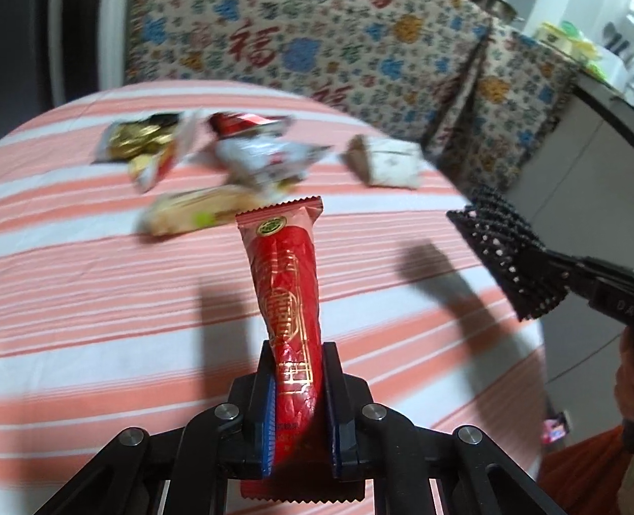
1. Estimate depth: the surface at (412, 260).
about 268 mm
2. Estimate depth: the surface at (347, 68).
about 697 mm
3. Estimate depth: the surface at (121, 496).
about 41 mm
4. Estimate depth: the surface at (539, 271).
about 148 mm
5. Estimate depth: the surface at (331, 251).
about 242 mm
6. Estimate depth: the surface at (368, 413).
about 76 mm
